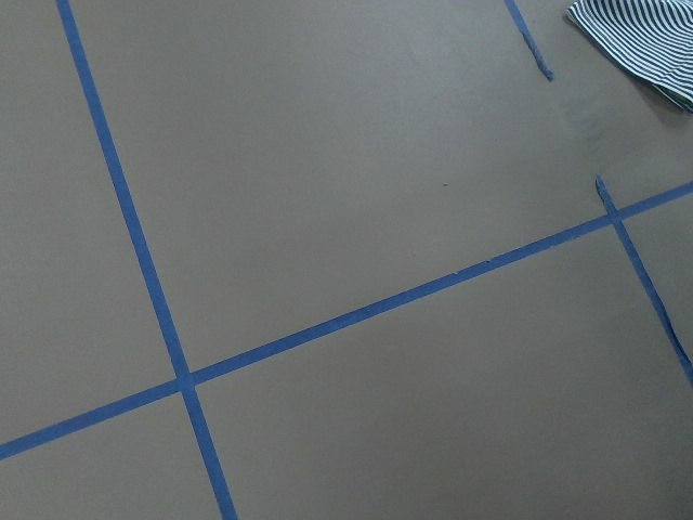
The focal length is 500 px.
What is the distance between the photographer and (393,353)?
1.341 feet

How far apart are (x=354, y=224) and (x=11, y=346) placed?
0.903ft

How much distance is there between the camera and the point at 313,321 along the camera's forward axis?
0.405 m

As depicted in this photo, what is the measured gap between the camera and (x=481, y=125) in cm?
46.6

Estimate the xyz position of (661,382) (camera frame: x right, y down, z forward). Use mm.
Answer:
(274, 105, 439)

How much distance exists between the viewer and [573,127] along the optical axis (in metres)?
0.481

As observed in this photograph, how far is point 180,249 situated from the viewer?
1.314 ft

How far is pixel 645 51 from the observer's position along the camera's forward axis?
0.513 meters

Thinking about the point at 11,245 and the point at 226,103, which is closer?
the point at 11,245

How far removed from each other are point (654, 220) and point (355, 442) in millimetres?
345

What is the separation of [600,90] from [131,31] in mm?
441

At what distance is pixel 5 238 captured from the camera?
1.255 ft

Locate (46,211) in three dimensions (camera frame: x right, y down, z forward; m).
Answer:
(-0.234, -0.040, 0.391)

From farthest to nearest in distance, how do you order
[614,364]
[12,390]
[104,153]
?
1. [614,364]
2. [104,153]
3. [12,390]

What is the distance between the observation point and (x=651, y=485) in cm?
41.8

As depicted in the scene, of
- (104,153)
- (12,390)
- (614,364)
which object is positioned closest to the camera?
(12,390)

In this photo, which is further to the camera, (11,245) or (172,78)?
(172,78)

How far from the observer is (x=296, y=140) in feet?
1.428

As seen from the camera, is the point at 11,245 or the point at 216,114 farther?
the point at 216,114

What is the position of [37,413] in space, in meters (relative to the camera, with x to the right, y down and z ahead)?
(-0.222, 0.108, 0.360)

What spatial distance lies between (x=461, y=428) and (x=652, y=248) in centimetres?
24.8

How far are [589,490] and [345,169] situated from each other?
1.093 ft

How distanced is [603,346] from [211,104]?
39.7cm
